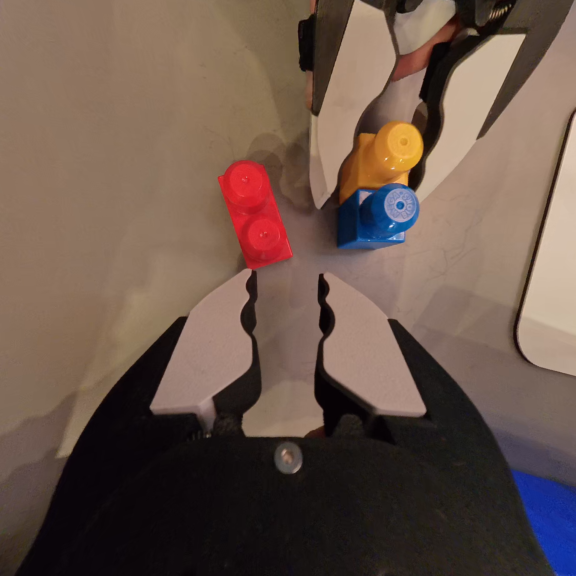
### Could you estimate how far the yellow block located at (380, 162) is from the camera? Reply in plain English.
The camera's distance to the yellow block located at (380, 162) comes out to 130 millimetres.

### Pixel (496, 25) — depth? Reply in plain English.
Along the camera's viewing axis, pixel (496, 25) is 103 millimetres out.

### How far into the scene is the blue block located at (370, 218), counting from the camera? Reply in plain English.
Measured from the camera, the blue block located at (370, 218) is 136 millimetres away.

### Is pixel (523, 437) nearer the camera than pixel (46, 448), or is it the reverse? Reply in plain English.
Comparing how far pixel (523, 437) and pixel (46, 448) are from the camera, the nearer is pixel (46, 448).

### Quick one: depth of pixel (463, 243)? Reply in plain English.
The z-distance from the camera to pixel (463, 243) is 192 millimetres.

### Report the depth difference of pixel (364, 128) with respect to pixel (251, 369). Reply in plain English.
Compared with pixel (251, 369), pixel (364, 128) is farther from the lens by 108 millimetres.

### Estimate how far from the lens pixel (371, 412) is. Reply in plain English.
Pixel (371, 412) sits 63 millimetres from the camera.

